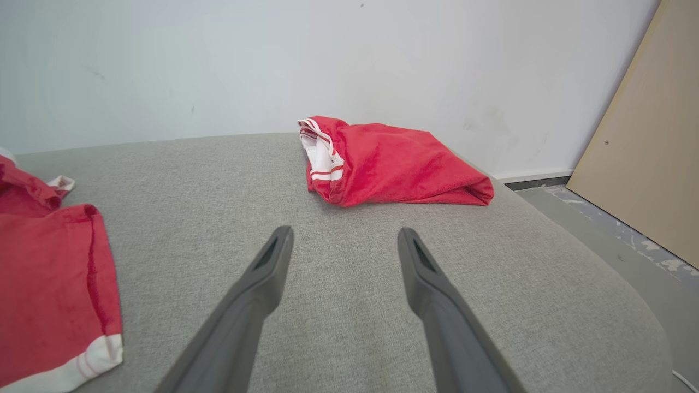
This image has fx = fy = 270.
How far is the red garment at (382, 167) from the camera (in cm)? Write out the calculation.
Actual span ≈ 20.5 cm
Edge pixels: (308, 158), (490, 181)
Span in the image = √((490 − 308)² + (181 − 158)²) = 183 px
Distance from the camera = focal length × actual span ÷ span in the image = 270 × 20.5 ÷ 183 = 30.2 cm
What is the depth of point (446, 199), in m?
0.30
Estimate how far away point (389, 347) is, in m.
0.17
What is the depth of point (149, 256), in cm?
20.7
